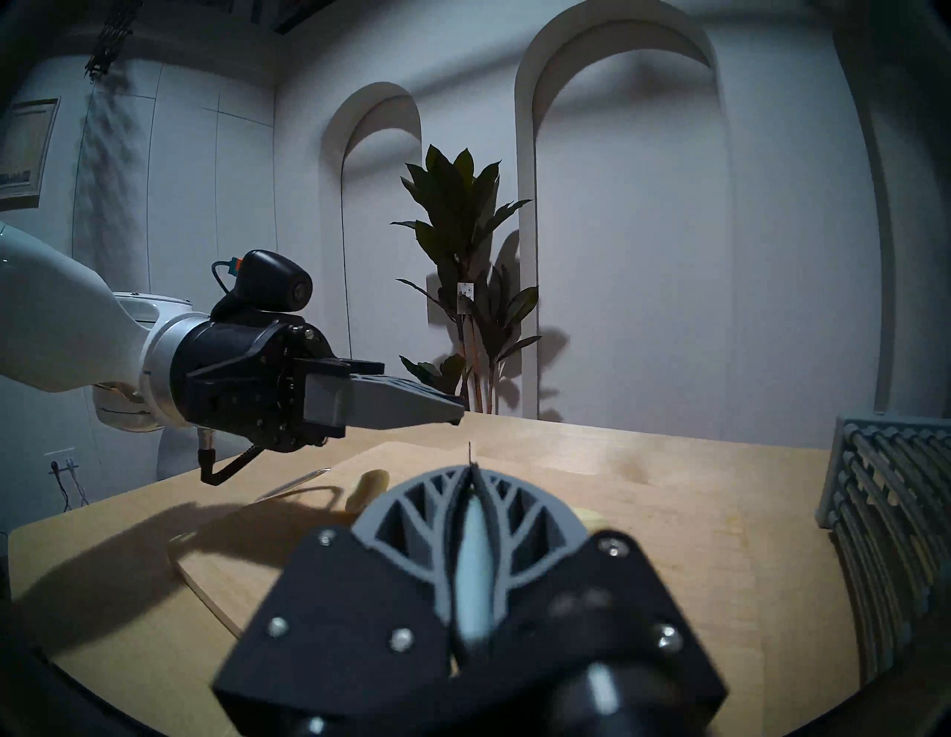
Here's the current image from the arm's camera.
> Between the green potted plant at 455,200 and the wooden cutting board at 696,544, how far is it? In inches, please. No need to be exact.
53
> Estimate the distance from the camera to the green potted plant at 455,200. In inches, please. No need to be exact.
52
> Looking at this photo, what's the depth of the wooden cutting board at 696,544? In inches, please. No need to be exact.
8
